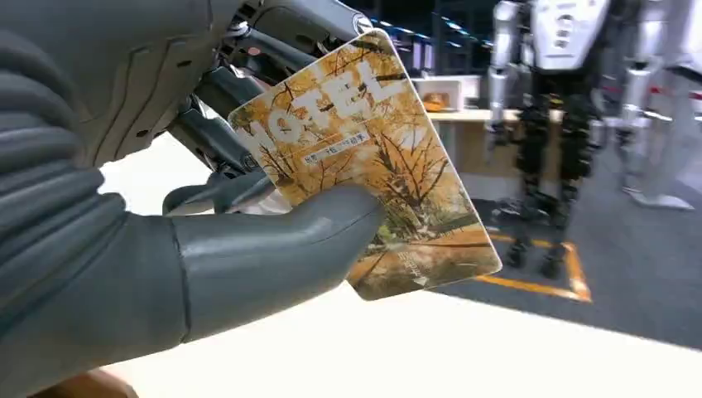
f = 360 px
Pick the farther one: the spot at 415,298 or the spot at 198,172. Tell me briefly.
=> I'd go with the spot at 198,172.
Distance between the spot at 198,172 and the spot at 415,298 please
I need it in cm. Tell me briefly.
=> Looks like 33.9cm.
